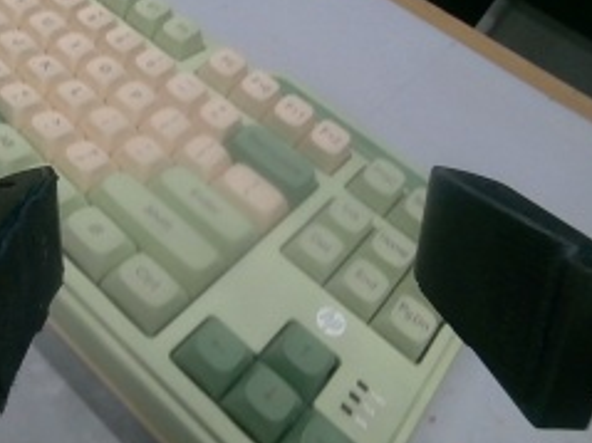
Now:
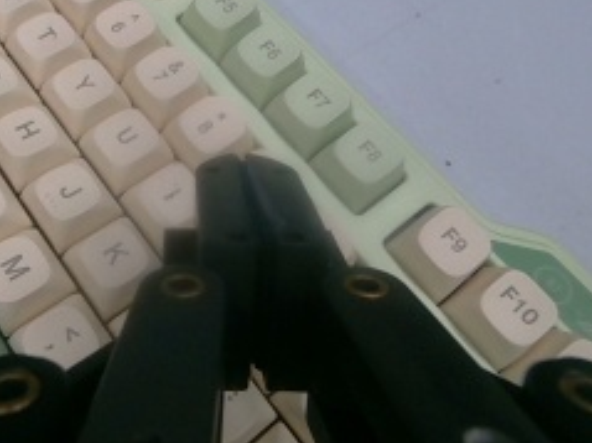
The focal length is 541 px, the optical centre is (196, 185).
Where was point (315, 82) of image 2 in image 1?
[150, 1]
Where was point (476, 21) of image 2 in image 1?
[261, 10]
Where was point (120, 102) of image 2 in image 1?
[41, 8]
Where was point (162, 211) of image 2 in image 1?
[70, 51]
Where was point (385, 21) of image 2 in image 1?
[204, 7]
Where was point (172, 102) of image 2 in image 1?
[72, 8]
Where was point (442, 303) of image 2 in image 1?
[225, 94]
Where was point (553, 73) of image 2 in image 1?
[309, 36]
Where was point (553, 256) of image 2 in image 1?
[285, 79]
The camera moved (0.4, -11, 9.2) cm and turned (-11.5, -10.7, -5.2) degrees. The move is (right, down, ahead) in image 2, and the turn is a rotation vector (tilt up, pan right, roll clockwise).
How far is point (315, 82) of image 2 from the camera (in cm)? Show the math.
Match in image 1: (150, 1)
Lens distortion: small
Corrected for the turn = (150, 1) rotated by (11.5, 10.7, 5.2) degrees = (276, -131)
Disparity in y = -131 - 82 = -213 px
Pixels from centre = -131 - 185 = -316 px
Depth = (focal length · move down - pixels from centre · move ahead) / disparity = (541 · (-11) - (-316) · 9.2) / (-213) = (-5951 - (-2907.2)) / (-213) = -3043.8 / (-213) = 14.3 cm
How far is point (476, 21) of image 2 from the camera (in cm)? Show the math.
Match in image 1: (261, 10)
Lens distortion: small
Corrected for the turn = (261, 10) rotated by (11.5, 10.7, 5.2) degrees = (402, -119)
Disparity in y = -119 - 21 = -140 px
Pixels from centre = -119 - 185 = -304 px
Depth = (focal length · move down - pixels from centre · move ahead) / disparity = (541 · (-11) - (-304) · 9.2) / (-140) = (-5951 - (-2796.8)) / (-140) = -3154.2 / (-140) = 22.5 cm
